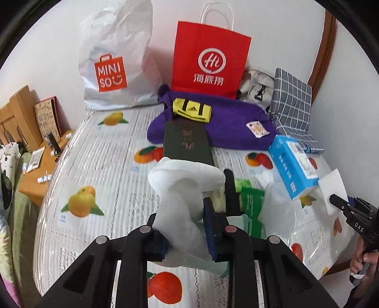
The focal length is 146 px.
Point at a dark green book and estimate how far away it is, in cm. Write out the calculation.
Position in the image: (187, 142)
Edge pixels: (164, 135), (209, 143)
Apparent size = sqrt((209 - 164)^2 + (143 - 135)^2) = 46 px
Actual size: about 7.8 cm
Distance from the camera = focal length * actual size / apparent size = 146 * 7.8 / 46 = 24.8 cm
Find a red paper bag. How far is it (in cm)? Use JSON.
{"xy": [208, 59], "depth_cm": 34.8}
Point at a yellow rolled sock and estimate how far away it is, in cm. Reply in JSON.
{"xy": [192, 110], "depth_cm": 38.6}
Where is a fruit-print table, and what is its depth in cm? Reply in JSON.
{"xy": [99, 166], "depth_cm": 25.6}
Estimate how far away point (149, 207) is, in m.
0.22
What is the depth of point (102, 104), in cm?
35.7
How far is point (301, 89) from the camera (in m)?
0.40
